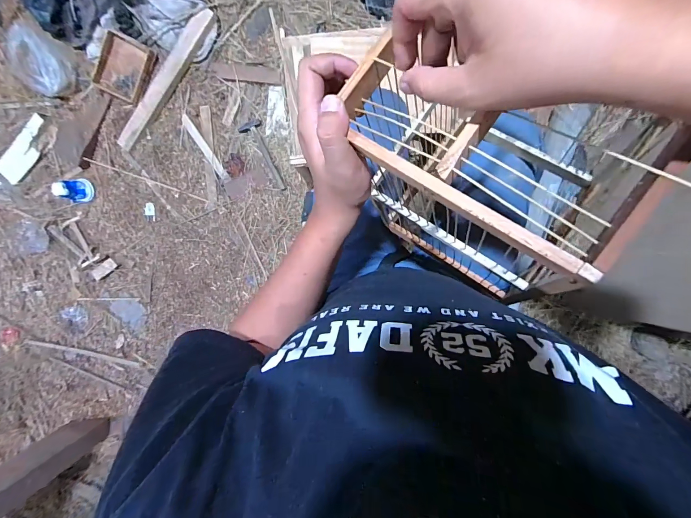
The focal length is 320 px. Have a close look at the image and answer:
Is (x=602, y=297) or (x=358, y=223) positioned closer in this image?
(x=358, y=223)

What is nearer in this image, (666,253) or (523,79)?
(523,79)

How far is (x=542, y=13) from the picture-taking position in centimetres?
15.1

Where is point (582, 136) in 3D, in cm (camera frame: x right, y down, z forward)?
(37.0, -19.2, 50.7)

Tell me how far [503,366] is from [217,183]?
0.959m

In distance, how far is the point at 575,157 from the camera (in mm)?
521

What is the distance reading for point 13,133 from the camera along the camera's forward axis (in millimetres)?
955

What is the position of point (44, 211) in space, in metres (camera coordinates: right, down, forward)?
(-0.929, -0.147, 0.999)

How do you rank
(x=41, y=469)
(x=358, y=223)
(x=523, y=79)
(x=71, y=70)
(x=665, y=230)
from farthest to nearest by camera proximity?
1. (x=71, y=70)
2. (x=41, y=469)
3. (x=665, y=230)
4. (x=358, y=223)
5. (x=523, y=79)

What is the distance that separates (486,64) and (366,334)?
0.185 meters

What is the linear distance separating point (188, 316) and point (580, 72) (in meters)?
1.070

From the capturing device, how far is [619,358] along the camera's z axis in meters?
1.006

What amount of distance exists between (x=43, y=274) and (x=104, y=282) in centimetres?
19.3

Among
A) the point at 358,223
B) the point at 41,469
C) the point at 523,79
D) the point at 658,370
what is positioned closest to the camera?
the point at 523,79

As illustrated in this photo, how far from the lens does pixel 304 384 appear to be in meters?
0.211

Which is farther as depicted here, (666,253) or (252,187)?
(252,187)

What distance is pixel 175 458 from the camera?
0.184 meters

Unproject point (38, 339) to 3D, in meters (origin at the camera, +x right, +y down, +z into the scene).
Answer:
(-0.951, 0.250, 1.003)

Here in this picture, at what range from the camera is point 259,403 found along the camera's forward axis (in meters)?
0.210

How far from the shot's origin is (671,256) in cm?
73.1

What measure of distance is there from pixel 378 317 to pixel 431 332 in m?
0.043

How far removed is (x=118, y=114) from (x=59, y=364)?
0.775 m

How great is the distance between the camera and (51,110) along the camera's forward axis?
943 mm
